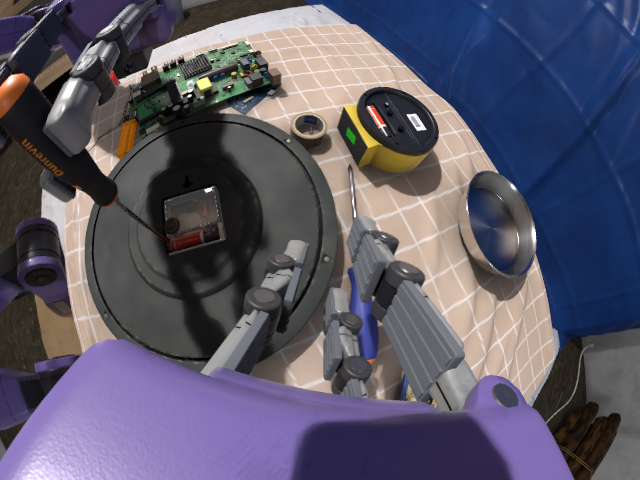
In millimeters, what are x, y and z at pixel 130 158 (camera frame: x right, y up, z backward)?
(-226, 97, -224)

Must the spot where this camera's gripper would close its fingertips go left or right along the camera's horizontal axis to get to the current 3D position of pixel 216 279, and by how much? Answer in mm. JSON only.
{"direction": "left", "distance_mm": 90}

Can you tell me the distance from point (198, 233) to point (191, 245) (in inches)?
0.51

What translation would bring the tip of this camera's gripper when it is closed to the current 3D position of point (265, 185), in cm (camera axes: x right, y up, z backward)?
(-5.4, 7.5, -9.1)

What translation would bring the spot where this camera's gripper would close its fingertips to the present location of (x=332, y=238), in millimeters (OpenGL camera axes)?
(11, 23, -89)

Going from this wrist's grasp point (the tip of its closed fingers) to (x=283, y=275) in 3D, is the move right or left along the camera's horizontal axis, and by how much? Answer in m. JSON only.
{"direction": "left", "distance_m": 0.018}

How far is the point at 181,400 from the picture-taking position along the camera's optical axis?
0.022m

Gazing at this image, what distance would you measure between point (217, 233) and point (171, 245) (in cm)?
4.7

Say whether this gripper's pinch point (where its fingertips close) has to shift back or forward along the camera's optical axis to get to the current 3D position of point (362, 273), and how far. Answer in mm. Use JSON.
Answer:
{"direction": "back", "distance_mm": 42}

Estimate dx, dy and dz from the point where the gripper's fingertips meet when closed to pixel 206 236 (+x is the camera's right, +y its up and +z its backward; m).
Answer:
(-0.103, 0.024, -0.063)

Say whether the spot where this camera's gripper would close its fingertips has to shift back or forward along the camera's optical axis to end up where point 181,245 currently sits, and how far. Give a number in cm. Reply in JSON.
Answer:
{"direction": "forward", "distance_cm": 5.7}

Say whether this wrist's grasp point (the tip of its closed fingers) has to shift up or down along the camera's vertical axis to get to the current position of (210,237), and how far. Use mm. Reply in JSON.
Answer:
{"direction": "up", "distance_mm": 23}

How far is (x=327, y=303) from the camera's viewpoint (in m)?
0.164

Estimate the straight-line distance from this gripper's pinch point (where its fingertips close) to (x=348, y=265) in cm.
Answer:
11.7

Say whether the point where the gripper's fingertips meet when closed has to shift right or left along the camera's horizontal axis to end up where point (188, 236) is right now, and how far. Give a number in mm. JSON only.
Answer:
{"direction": "left", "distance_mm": 121}

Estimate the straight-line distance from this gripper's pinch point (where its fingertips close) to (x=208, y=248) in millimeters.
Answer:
115

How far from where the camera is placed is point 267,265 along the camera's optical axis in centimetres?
12.5

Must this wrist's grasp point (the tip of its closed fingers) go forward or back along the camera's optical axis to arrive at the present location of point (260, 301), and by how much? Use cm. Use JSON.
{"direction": "back", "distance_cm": 5.6}

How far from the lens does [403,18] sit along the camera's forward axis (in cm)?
91.7
